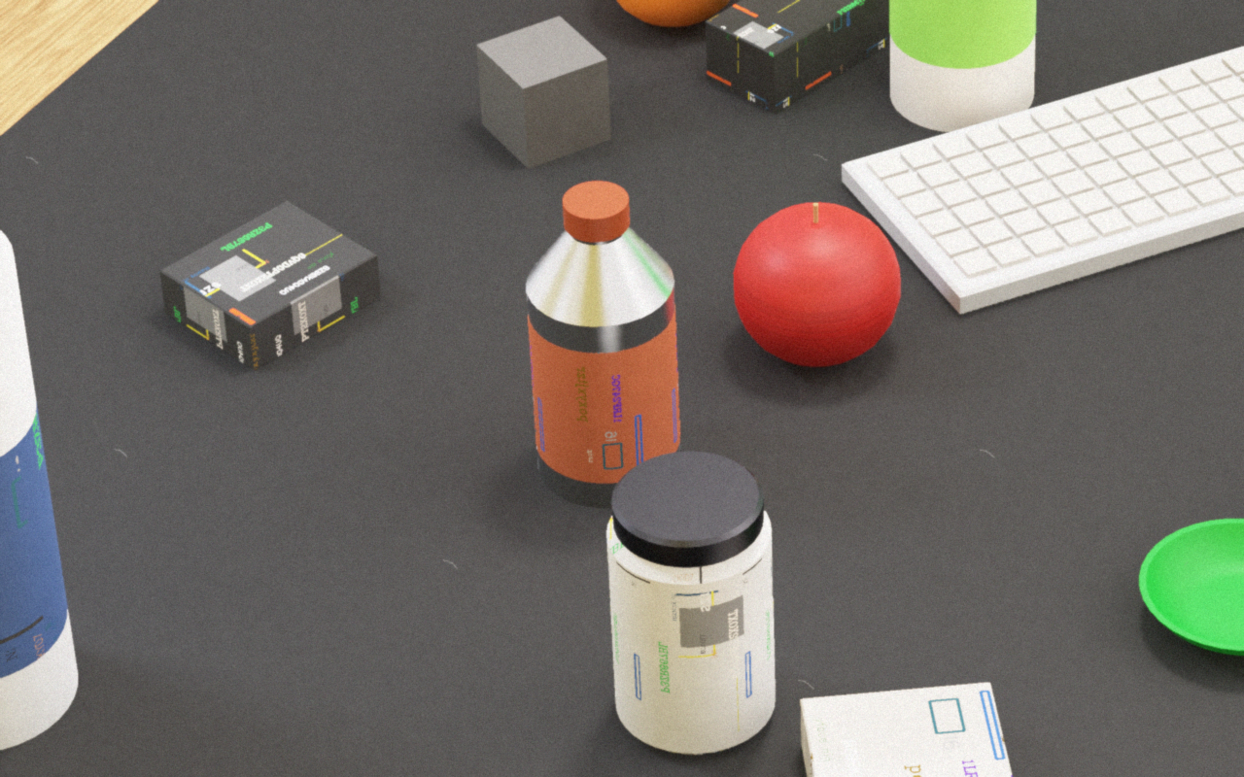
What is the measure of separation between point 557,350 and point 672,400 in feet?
0.222

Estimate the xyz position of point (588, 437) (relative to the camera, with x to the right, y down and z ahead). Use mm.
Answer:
(-16, 23, 2012)

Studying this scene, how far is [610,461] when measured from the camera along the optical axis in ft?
6.624

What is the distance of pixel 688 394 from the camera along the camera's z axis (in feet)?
6.900

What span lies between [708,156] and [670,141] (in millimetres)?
25

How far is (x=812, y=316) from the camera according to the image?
81.51 inches

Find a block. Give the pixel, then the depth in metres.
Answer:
[543, 91], 2.240 metres

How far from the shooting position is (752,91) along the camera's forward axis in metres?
2.298

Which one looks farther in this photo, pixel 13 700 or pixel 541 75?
pixel 541 75

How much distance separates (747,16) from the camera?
230.0cm

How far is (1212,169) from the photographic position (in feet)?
7.242

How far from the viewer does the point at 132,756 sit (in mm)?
1911

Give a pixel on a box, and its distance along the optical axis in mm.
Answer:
(270, 285), 2142 mm

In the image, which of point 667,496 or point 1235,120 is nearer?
point 667,496

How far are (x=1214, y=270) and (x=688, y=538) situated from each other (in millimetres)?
452

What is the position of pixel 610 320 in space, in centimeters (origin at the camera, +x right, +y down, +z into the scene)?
(-0.5, -3.1, 197.2)

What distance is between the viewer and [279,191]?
225.4 cm

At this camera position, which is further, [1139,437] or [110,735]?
[1139,437]

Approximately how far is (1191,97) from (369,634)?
0.567 meters
